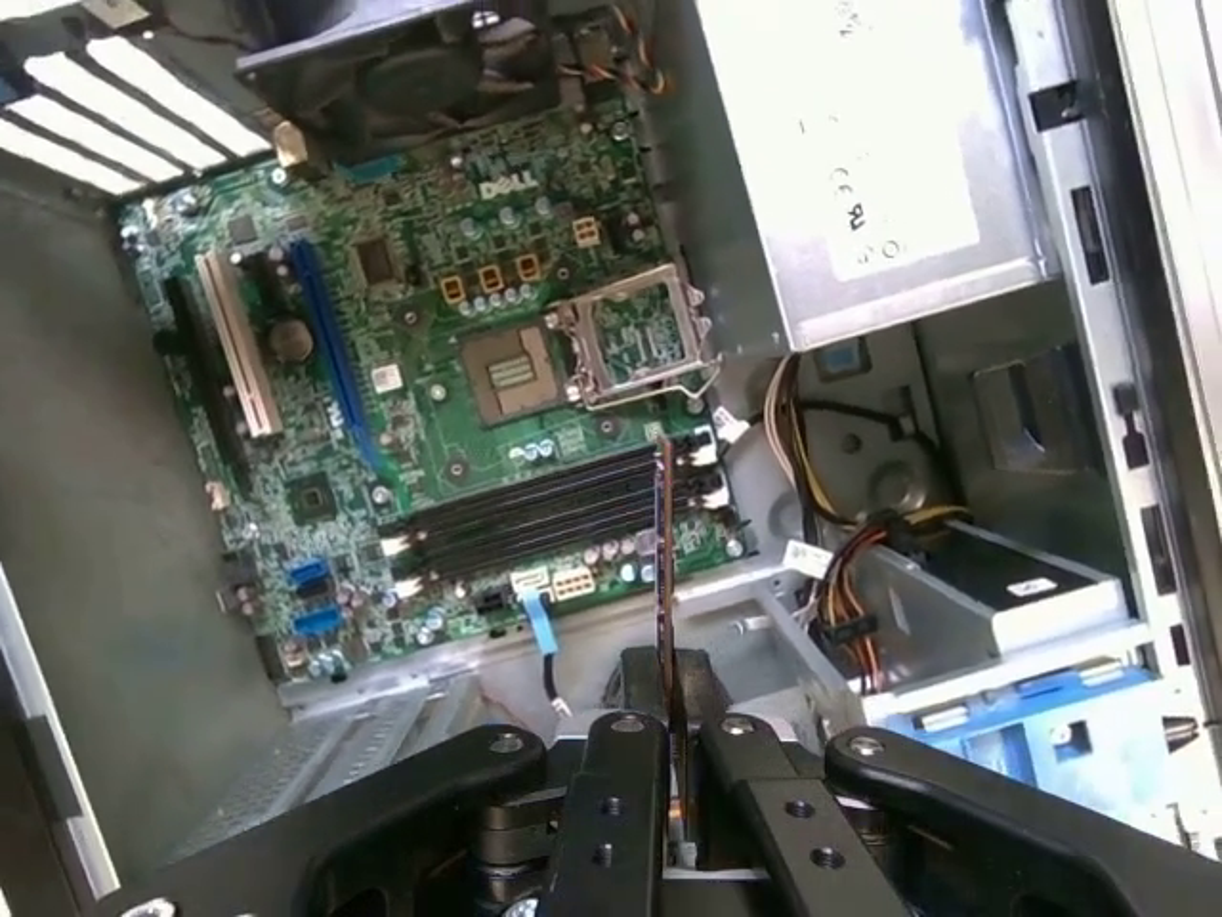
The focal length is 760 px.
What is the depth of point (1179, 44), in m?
0.20
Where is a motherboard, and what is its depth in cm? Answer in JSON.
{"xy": [434, 348], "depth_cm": 35.9}
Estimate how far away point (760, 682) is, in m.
0.39
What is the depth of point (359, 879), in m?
0.09
